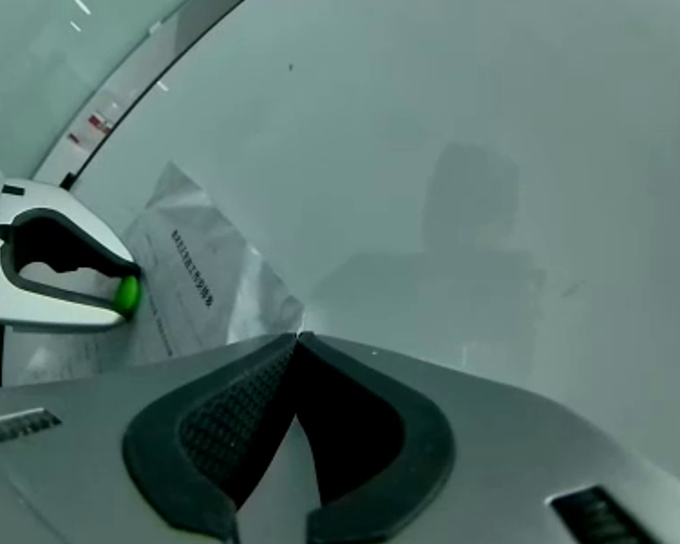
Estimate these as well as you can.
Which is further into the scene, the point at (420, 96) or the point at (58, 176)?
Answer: the point at (58, 176)
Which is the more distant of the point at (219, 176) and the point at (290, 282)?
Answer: the point at (219, 176)
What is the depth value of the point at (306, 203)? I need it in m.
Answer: 0.137 meters
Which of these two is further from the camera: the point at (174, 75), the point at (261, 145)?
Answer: the point at (174, 75)
